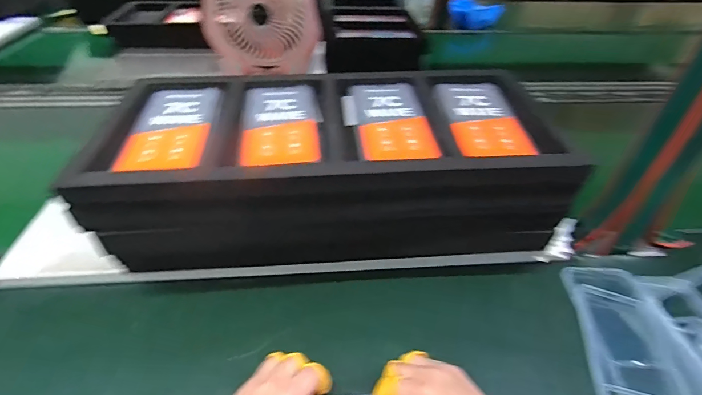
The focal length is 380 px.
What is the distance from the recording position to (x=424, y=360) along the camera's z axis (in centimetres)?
34.6

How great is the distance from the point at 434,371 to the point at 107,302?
0.367 meters

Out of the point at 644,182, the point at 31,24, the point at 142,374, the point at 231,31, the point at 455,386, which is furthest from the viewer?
the point at 31,24

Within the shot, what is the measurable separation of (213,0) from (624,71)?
3.131ft

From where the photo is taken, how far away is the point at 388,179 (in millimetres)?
346

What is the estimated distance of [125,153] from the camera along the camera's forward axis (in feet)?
1.209

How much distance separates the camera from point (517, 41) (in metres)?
1.398

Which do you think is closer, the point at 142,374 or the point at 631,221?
the point at 142,374

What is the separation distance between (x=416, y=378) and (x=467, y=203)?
0.168m

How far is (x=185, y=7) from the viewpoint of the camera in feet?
3.442

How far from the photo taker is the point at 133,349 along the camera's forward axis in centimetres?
39.7

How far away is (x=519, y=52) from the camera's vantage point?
54.20 inches

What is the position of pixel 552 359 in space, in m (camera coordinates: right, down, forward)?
(0.209, 0.168, 0.393)

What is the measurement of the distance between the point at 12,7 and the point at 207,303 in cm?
131.7

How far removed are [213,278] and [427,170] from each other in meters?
0.295

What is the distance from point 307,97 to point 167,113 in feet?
0.523

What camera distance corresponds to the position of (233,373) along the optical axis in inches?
15.05

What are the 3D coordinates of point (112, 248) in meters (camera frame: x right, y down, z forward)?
(-0.237, 0.050, 0.378)

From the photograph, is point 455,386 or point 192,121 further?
point 192,121

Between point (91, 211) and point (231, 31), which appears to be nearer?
point (91, 211)

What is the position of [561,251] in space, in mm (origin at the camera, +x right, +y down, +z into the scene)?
(262, 67, 471)

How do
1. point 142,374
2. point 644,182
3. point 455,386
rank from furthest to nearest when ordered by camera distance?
point 644,182 → point 142,374 → point 455,386

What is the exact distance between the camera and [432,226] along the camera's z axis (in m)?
0.394
